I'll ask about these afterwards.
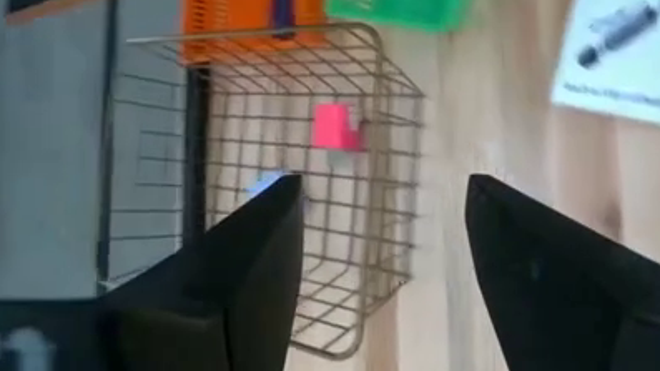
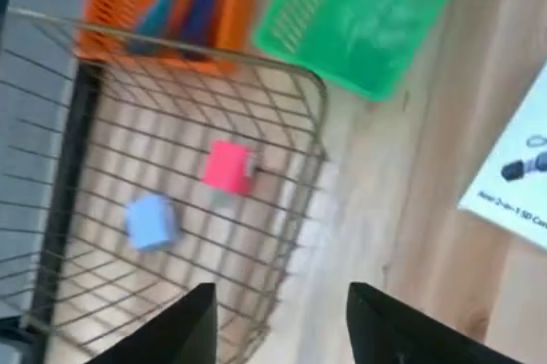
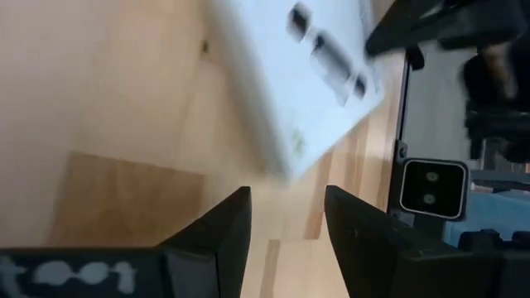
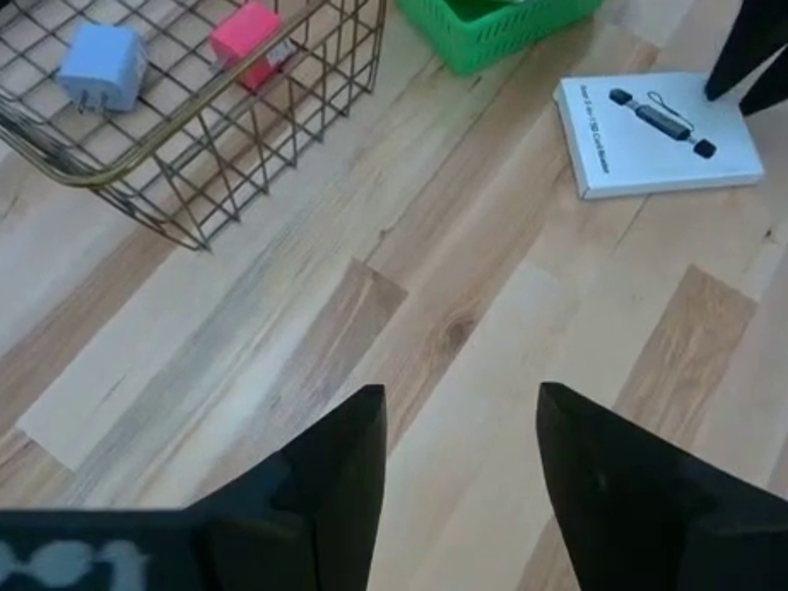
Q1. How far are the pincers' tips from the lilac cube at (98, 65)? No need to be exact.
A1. 35 centimeters

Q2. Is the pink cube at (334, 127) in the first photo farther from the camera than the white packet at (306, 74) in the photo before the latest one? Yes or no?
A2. yes

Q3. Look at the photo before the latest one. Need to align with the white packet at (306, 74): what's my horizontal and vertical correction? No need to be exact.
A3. right by 1 centimeter and up by 4 centimeters

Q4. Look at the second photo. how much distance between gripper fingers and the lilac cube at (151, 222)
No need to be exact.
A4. 30 centimeters

